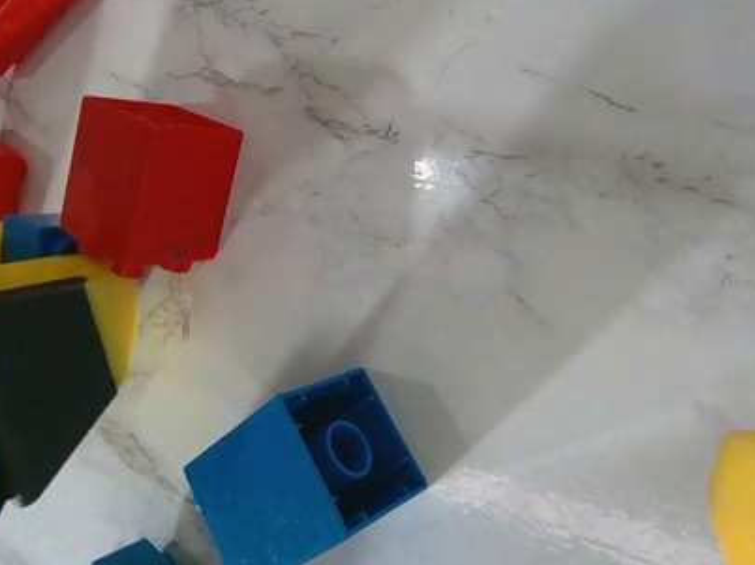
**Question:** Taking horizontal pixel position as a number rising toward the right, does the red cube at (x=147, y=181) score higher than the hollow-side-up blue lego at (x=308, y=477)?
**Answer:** No.

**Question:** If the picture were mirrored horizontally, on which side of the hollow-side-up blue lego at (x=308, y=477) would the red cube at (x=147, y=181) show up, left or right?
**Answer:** Right.

